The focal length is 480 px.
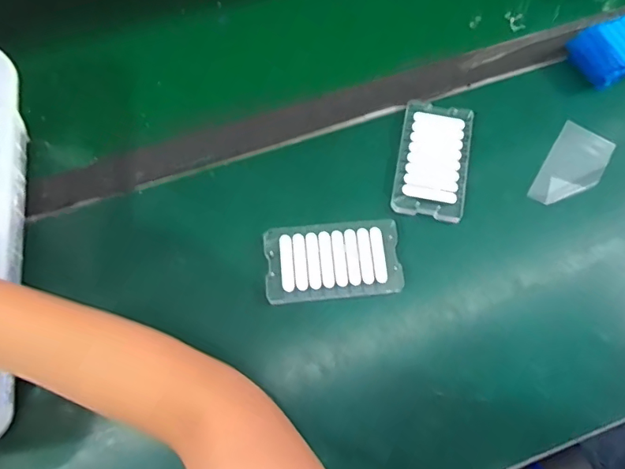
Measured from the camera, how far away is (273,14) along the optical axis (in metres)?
0.555

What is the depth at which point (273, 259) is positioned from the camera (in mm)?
436

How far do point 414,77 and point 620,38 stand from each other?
216 millimetres

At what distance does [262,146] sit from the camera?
0.490 meters

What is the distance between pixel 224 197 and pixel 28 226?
0.179 meters

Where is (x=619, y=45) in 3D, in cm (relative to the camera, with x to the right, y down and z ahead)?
(32.1, -19.8, 48.4)

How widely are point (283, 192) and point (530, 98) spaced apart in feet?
0.944

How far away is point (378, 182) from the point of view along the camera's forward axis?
467mm

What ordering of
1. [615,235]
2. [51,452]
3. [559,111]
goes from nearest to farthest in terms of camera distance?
[51,452] < [615,235] < [559,111]

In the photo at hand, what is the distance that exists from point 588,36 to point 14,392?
64.3cm

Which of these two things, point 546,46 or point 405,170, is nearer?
point 405,170

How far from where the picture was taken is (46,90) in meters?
0.521

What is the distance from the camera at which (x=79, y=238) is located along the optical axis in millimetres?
464

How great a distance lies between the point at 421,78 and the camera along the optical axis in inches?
20.22

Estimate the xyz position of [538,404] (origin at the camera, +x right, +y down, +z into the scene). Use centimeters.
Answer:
(19.4, 14.6, 40.1)

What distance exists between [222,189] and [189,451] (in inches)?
10.05

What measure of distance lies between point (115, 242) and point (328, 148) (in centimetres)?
22.8

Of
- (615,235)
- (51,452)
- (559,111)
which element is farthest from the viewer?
(559,111)

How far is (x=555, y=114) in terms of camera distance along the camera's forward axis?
1.664ft

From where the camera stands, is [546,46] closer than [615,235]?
No

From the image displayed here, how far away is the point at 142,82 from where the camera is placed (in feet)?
1.698

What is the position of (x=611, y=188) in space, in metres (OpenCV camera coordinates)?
(0.304, -0.047, 0.471)
